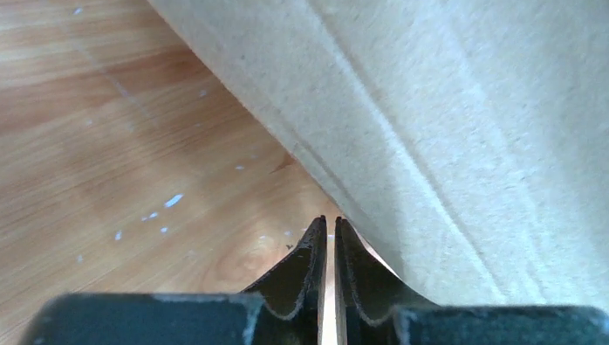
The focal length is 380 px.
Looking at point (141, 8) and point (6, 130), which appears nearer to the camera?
point (6, 130)

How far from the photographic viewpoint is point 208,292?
0.570 ft

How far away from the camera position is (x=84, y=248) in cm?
14.4

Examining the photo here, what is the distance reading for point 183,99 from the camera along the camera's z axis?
0.593 ft

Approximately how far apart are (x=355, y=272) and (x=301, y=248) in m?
0.021

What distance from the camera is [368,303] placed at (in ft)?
0.233

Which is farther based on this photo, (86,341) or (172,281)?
(172,281)

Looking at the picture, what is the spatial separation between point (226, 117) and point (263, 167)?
0.032m

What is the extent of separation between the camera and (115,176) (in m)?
0.156

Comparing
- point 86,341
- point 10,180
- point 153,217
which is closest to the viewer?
point 86,341

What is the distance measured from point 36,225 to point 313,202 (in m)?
0.133

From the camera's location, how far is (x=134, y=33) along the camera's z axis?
0.170m

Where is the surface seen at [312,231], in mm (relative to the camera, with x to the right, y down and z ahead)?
(3, 20, 129)

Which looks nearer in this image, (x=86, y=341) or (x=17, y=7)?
(x=86, y=341)

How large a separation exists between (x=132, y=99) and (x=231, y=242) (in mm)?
77

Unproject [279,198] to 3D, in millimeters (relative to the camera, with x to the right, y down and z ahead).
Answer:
(-13, 15, 210)

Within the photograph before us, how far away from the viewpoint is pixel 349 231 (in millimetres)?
127

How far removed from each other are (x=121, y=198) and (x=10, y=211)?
0.034 m

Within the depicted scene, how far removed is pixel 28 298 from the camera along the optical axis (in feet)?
0.431

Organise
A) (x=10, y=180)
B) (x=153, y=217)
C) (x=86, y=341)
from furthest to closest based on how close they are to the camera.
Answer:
(x=153, y=217) → (x=10, y=180) → (x=86, y=341)

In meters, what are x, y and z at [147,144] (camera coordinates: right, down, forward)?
(-0.066, -0.012, 0.166)

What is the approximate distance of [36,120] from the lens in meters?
0.141

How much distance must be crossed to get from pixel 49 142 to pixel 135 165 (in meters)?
0.030
